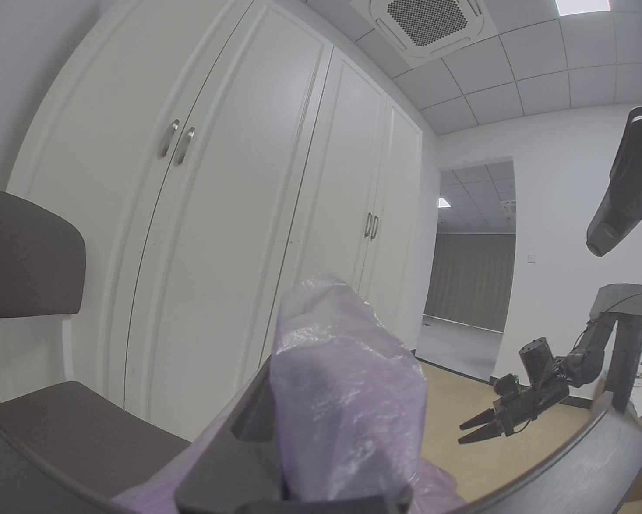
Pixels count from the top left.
closer to camera: pixel (400, 118) or pixel (156, 99)?
pixel (156, 99)
What's the spatial distance between pixel (113, 363) and pixel (371, 122)?
roughly 1.292 m
depth from camera for pixel (194, 360)
roughly 0.552 m
I'm trying to figure out how much farther back pixel (273, 140) is than pixel (197, 272). Any idea?
roughly 0.103 m
